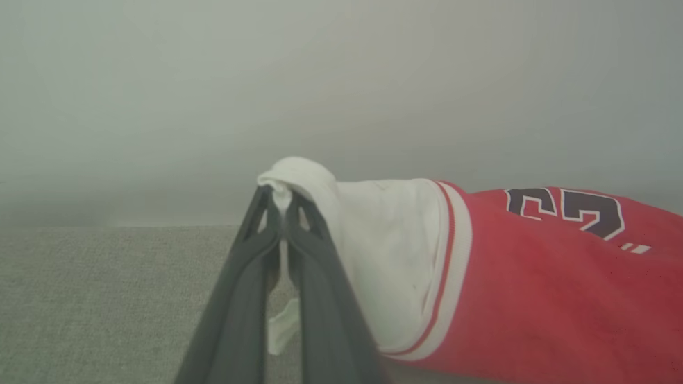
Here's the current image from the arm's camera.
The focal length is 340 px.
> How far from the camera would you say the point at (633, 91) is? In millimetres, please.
approx. 427 millimetres
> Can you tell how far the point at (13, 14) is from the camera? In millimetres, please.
approx. 267 millimetres
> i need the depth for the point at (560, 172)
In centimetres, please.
approx. 50.7 centimetres
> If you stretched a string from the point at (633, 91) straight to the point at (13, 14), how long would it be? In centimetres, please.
approx. 68.7 centimetres
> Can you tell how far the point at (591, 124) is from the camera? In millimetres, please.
approx. 455 millimetres
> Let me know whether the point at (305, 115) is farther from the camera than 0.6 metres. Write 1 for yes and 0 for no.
0
